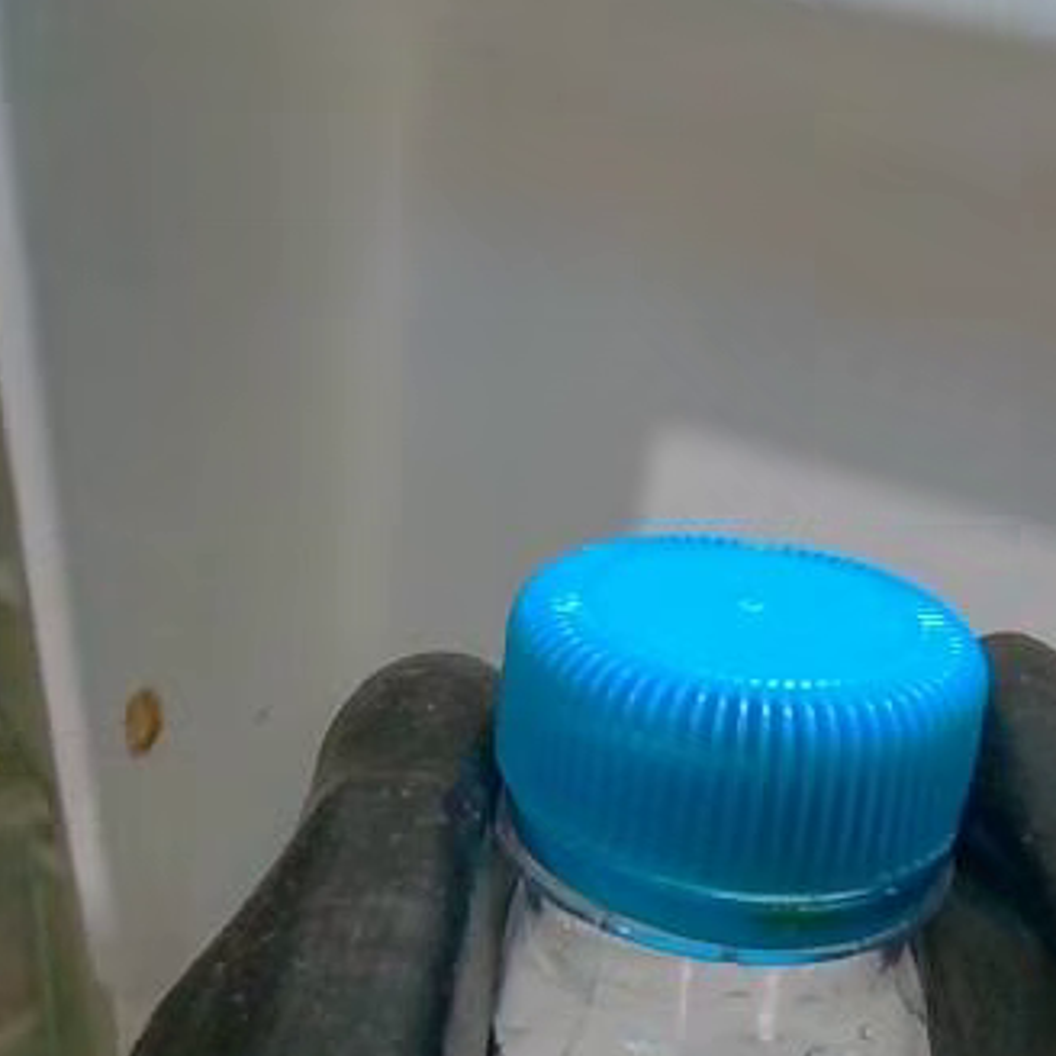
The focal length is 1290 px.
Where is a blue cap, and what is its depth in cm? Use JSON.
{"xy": [745, 738], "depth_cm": 6.8}
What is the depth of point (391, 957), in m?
0.063
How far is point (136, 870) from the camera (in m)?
0.270
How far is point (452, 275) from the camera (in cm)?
24.9
